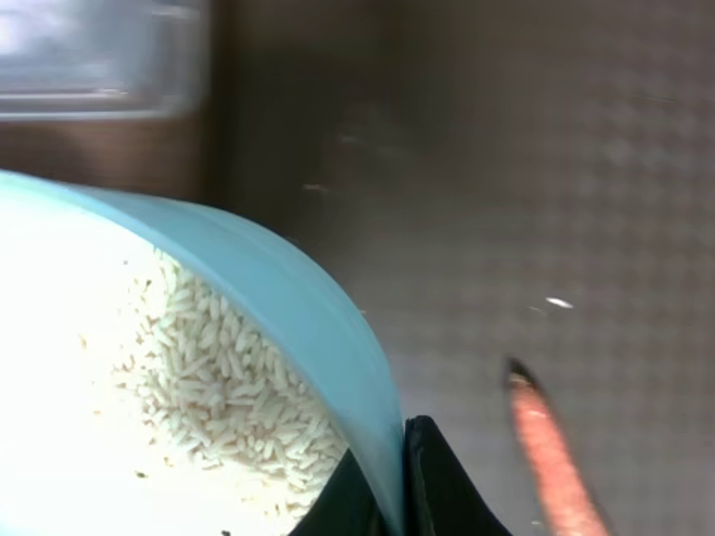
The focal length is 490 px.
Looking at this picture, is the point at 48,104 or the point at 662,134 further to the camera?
the point at 662,134

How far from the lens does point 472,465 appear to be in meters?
0.226

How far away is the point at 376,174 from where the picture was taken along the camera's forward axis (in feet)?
0.716

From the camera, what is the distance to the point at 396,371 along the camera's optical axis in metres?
0.221

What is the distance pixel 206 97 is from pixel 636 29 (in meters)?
0.207

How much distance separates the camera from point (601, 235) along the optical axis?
0.228 metres

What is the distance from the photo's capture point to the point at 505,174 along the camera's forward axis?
0.732ft

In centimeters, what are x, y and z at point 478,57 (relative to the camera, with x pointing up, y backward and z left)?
(9.8, -22.0, -5.7)

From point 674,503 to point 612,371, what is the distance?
0.262 ft

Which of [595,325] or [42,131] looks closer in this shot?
[42,131]

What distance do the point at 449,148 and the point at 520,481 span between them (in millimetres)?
163

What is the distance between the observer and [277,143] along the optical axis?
0.214m

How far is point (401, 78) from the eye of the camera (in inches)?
8.57

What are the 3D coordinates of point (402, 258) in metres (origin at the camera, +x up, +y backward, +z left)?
(0.004, -0.220, -0.021)

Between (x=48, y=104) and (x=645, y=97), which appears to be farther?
(x=645, y=97)

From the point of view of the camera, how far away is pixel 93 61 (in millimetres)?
206

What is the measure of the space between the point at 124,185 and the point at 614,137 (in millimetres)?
226
